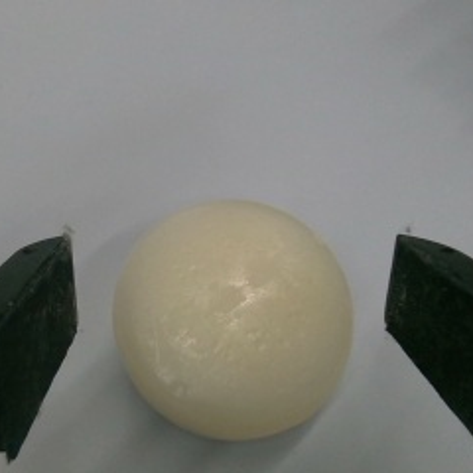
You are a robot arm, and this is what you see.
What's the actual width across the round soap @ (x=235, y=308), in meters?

0.066m.

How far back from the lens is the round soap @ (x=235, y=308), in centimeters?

11.1cm.

